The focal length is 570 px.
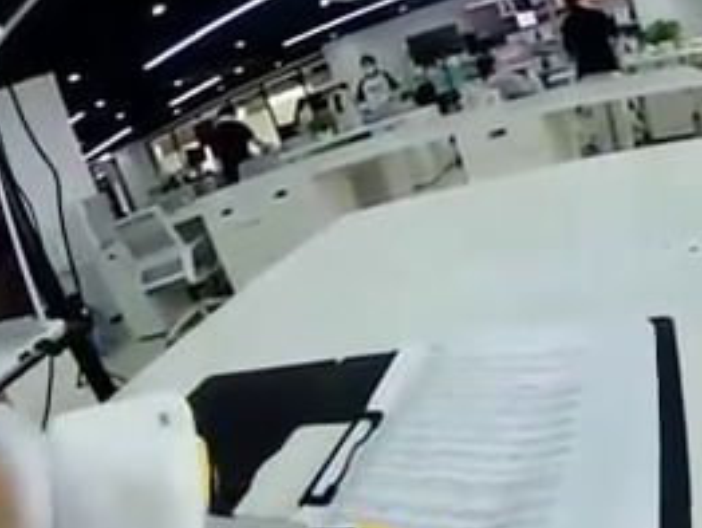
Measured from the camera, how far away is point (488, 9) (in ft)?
15.752

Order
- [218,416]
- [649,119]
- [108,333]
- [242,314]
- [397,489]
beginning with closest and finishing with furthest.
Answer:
1. [397,489]
2. [218,416]
3. [242,314]
4. [108,333]
5. [649,119]

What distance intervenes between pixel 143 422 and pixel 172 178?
18.750 feet

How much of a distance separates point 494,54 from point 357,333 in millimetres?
4933

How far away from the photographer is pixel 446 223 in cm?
89.8

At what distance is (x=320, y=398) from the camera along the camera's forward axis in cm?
48.1

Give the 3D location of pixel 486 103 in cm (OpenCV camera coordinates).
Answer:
(82.1, -102.2, 337.3)

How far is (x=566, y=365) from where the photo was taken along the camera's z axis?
0.366 meters

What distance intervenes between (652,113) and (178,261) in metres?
3.997

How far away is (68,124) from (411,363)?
506.0 cm

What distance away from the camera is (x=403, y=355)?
47.6cm

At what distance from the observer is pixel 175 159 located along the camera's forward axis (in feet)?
18.361

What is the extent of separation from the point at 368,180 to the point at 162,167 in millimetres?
3076

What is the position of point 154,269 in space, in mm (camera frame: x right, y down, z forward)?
(-1233, 7, 3407)

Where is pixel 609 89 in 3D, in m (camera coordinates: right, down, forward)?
(1.245, -0.901, 2.504)

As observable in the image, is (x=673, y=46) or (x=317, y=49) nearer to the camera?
(x=673, y=46)

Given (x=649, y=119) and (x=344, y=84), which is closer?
(x=649, y=119)

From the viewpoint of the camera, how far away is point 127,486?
0.454ft

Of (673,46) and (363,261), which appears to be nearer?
(363,261)

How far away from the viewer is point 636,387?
1.030 ft

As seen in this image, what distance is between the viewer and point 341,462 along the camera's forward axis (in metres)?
0.359

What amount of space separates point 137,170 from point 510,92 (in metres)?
3.804

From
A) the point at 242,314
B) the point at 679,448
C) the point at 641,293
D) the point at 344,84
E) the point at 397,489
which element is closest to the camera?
the point at 679,448
